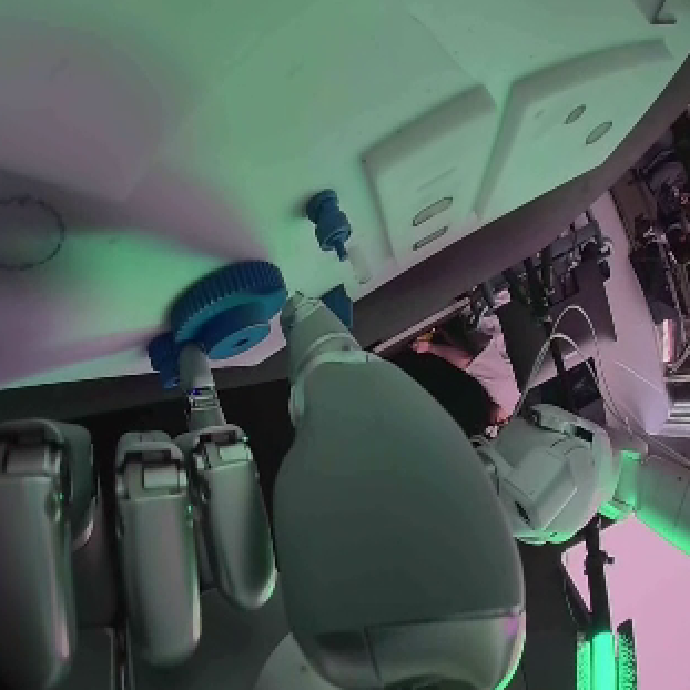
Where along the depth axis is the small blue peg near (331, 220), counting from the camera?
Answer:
4.4 in
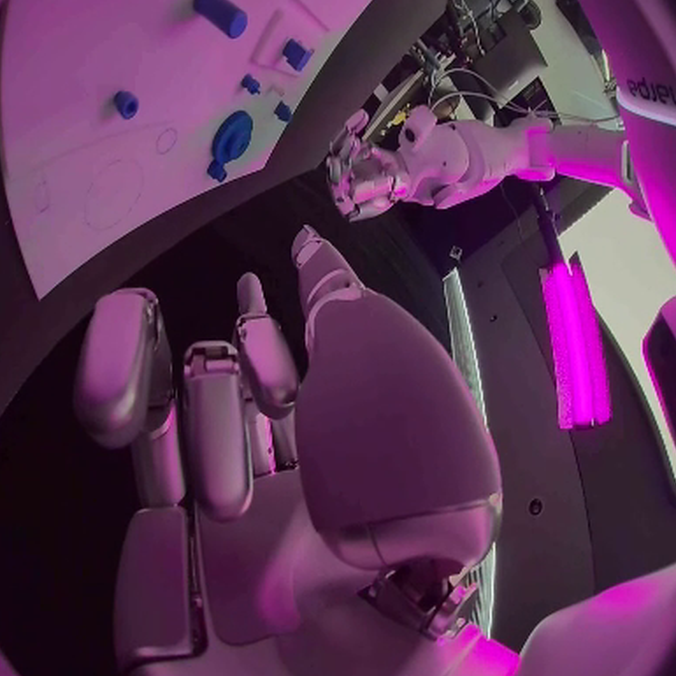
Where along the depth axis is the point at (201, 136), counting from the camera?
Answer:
7.3 in
